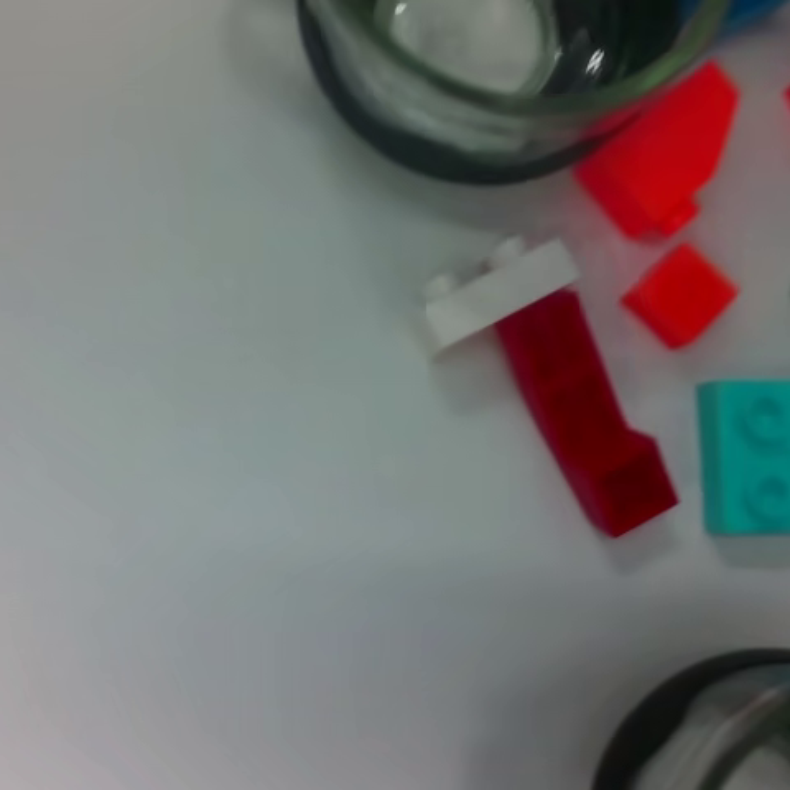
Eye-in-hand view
Compute the real length of the dark red block near (x=588, y=410). (Unit: m) Just the number.
Answer: 0.049
Tell me the width of the dark red block near (x=588, y=410) in the real world. (Unit: m) Just the number.
Answer: 0.016
Estimate the distance between the camera and the teacup. (Unit: m) Just the number.
Answer: 0.220
How far would I have to move to get from the teal block near (x=771, y=453) to the dark red block near (x=588, y=410) in a straight line in m? Just the number.
Answer: 0.040
